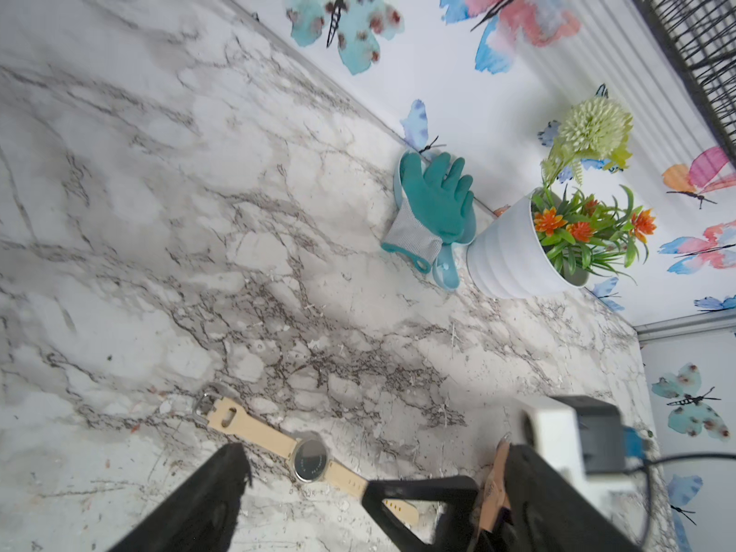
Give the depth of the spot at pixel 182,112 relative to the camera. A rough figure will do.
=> 30 cm
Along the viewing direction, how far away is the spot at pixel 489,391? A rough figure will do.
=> 40 cm
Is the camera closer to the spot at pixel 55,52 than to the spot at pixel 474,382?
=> Yes
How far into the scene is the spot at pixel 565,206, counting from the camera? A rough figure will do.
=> 37 cm
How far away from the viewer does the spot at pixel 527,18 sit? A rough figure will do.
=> 34 cm
